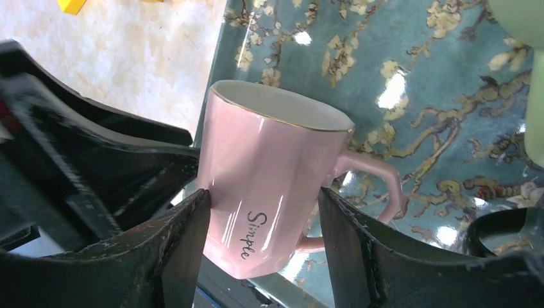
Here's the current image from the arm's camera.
Camera view: the teal floral tray at column 416, row 64 left or right of the gripper? Reply in plain English.
Right!
How far across, left or right, is the pink mug at column 276, row 135 from the jaws? (in cm) Reply in plain English.
About 0.6 cm to the right, I think.
How far forward along the tool axis does the teal floral tray at column 416, row 64 sit relative to the gripper's fingertips? (in cm) Reply in plain English.
6.3 cm in the pointing direction.
